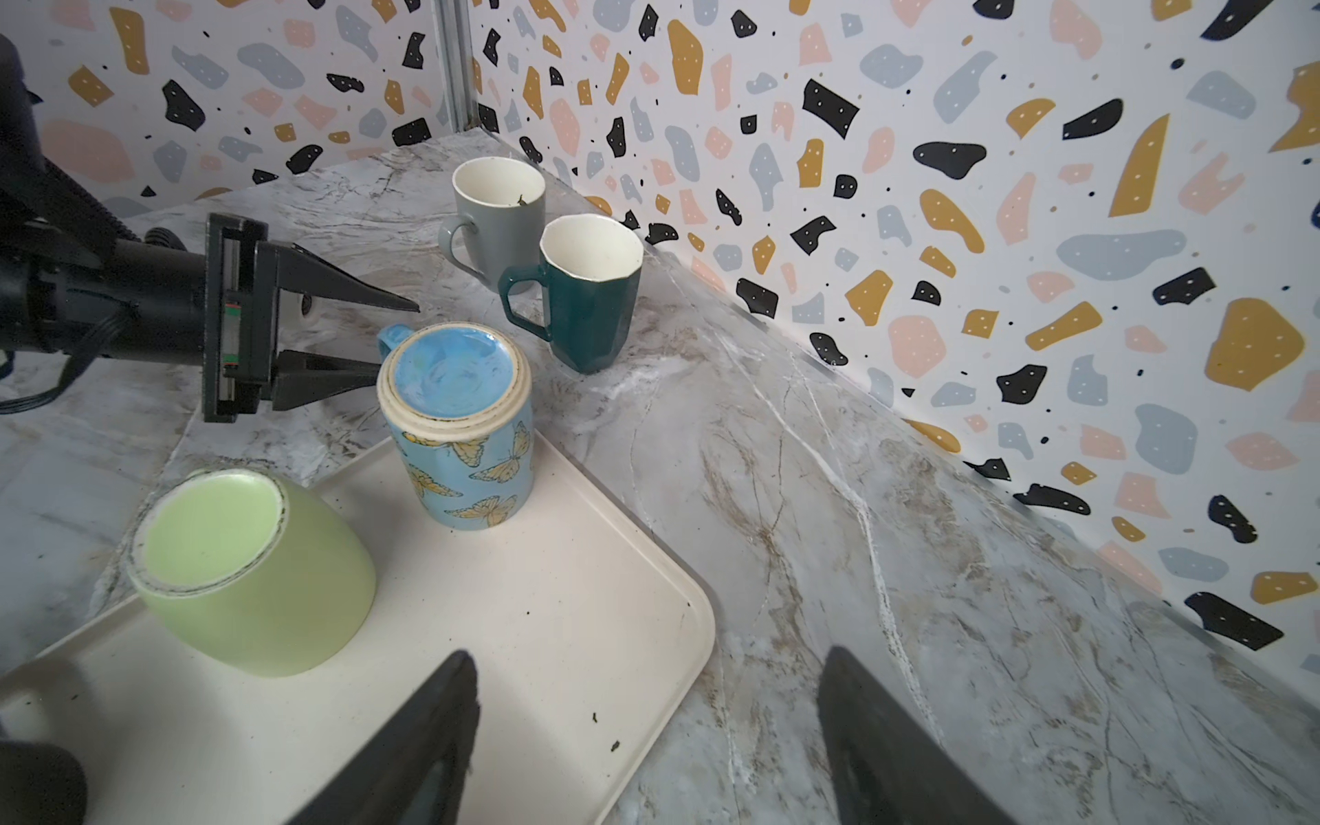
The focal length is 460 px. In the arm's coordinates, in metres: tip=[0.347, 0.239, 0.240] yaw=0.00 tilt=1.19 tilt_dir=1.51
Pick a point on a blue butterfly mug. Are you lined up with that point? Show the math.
Blue butterfly mug: at (456, 373)
Where the gripper would land, going straight down: (581, 780)
Offset right in the image ≈ -0.095 m
Offset up in the image ≈ 0.167 m
Image right, in the arm's axes = (cos(yaw), sin(yaw)) = (cos(0.00), sin(0.00)) = (1.000, 0.000)
Image up, in the arm's axes = (-sin(yaw), cos(yaw)) = (0.000, 1.000)
Move = offset right × image right + offset up × image up = -0.095 × (1.000, 0.000) + 0.167 × (0.000, 1.000) = (-0.095, 0.167) m
New position = tip + move = (0.347, 0.239) + (-0.095, 0.167) = (0.252, 0.406) m
Distance to move = √((-0.095)² + 0.167²) = 0.192 m
Lined up (within 0.02 m)? 0.192 ≥ 0.02, so no
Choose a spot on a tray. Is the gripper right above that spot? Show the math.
Tray: at (579, 617)
Where the gripper would land, going straight down: (581, 780)
Offset right in the image ≈ -0.008 m
Offset up in the image ≈ 0.081 m
Image right, in the arm's axes = (cos(yaw), sin(yaw)) = (cos(0.00), sin(0.00)) = (1.000, 0.000)
Image up, in the arm's axes = (-sin(yaw), cos(yaw)) = (0.000, 1.000)
Move = offset right × image right + offset up × image up = -0.008 × (1.000, 0.000) + 0.081 × (0.000, 1.000) = (-0.008, 0.081) m
New position = tip + move = (0.347, 0.239) + (-0.008, 0.081) = (0.339, 0.320) m
Distance to move = √((-0.008)² + 0.081²) = 0.081 m
Lined up (within 0.02 m)? 0.081 ≥ 0.02, so no
